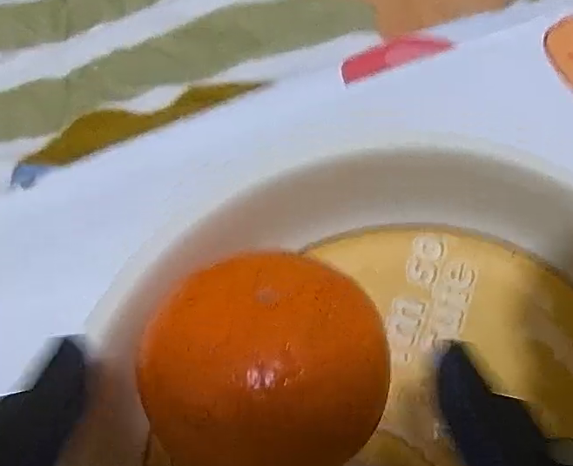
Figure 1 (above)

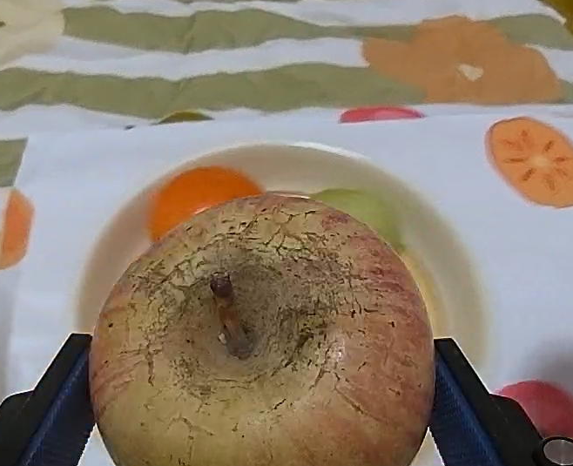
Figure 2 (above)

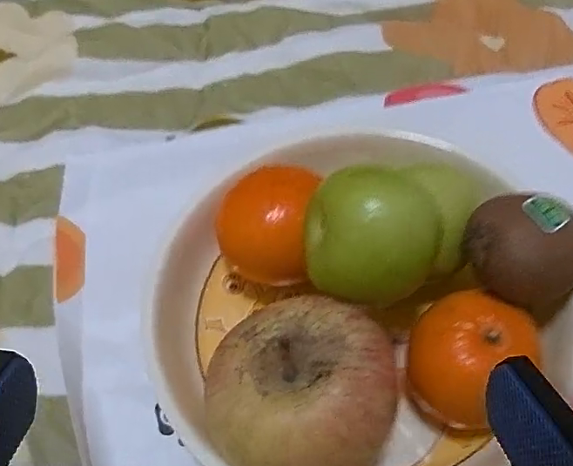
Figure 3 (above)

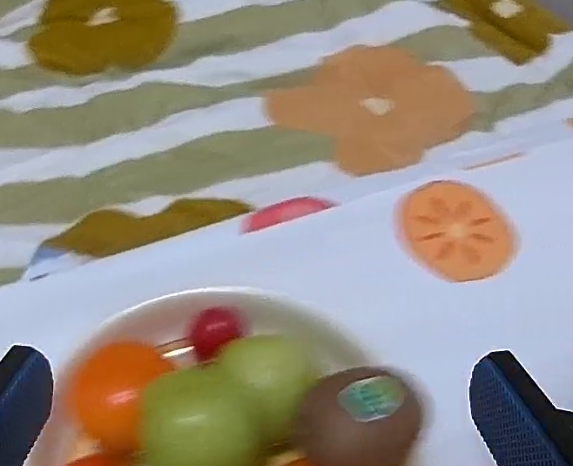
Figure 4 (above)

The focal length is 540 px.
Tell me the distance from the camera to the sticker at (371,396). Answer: around 21.1 centimeters
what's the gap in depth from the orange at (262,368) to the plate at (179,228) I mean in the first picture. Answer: around 3.7 centimeters
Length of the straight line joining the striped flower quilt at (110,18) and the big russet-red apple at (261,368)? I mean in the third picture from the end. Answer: around 72.4 centimeters
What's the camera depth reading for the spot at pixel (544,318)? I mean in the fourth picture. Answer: around 31.2 centimeters
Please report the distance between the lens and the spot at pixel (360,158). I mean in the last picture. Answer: around 63.5 centimeters
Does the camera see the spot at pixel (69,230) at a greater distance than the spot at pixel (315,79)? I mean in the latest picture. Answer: no
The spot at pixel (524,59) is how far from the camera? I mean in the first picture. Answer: around 23.3 centimeters
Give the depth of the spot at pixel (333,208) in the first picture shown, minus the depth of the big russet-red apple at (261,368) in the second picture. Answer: 7.9 centimeters
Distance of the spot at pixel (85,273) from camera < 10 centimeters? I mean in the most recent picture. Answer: no
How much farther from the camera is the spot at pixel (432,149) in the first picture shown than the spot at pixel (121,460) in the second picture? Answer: 7.1 centimeters
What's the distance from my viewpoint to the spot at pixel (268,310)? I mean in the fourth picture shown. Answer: around 28.7 centimeters
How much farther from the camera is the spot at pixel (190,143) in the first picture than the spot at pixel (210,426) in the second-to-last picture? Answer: 3.2 centimeters
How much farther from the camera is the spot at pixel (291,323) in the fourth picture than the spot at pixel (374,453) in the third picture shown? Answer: 11.4 centimeters
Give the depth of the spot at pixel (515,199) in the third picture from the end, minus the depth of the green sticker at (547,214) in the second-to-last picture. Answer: 12.9 centimeters
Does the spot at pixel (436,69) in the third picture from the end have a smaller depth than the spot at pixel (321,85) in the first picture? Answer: no
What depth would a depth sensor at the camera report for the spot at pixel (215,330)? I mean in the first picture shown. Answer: around 11.1 centimeters
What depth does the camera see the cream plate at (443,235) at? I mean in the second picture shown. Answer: around 26.8 centimeters
